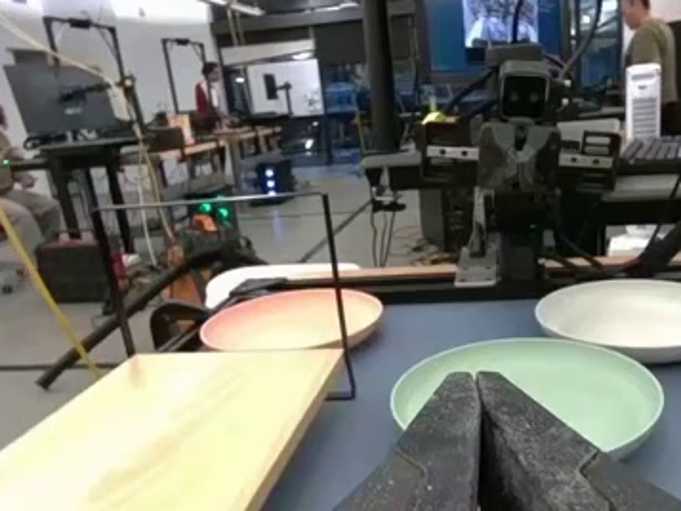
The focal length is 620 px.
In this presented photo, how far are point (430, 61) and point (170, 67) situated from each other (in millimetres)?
4320

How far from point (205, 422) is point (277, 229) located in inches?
167.50

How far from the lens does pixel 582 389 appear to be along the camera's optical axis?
1.518ft

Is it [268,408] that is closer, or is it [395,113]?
[268,408]

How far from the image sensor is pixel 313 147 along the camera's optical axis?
194.08 inches

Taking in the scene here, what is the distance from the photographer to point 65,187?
3790mm

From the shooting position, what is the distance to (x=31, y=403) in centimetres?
254.3

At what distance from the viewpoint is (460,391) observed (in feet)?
0.301

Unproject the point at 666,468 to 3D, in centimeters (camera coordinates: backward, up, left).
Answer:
(-36.0, -13.5, -20.7)

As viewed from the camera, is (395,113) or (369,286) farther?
(395,113)

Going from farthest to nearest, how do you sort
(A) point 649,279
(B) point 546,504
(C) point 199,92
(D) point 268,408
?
(C) point 199,92
(A) point 649,279
(D) point 268,408
(B) point 546,504

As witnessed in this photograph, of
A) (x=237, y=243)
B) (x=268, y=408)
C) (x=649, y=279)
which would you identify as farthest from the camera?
(x=237, y=243)

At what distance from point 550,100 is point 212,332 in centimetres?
41.5

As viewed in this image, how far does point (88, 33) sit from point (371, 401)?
4561mm

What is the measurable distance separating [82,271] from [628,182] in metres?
3.289

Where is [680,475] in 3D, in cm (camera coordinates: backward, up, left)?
(-35.0, -13.7, -21.1)

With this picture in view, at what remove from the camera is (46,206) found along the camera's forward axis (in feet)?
12.803

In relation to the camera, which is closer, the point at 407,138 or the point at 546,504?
the point at 546,504

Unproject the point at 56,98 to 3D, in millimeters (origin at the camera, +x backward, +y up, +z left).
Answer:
(-3815, 885, 1589)

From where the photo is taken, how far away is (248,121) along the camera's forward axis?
494.2cm

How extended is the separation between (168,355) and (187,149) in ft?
13.328

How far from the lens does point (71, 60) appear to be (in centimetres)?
380.3

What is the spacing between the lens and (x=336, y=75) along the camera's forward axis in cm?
480.4
